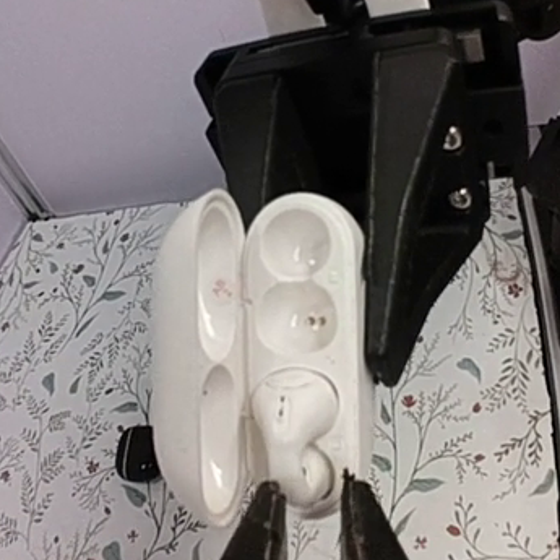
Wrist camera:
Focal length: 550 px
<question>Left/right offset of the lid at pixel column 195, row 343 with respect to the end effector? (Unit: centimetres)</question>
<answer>Left by 2.1cm.</answer>
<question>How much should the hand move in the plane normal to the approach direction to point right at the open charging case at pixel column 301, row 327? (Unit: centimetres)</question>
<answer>Left by 0.3cm / up by 2.2cm.</answer>
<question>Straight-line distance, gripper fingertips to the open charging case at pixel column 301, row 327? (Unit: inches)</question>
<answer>Roughly 1.3in.</answer>
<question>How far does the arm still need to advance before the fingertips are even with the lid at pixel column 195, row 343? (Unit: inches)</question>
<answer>Roughly 0.6in.</answer>
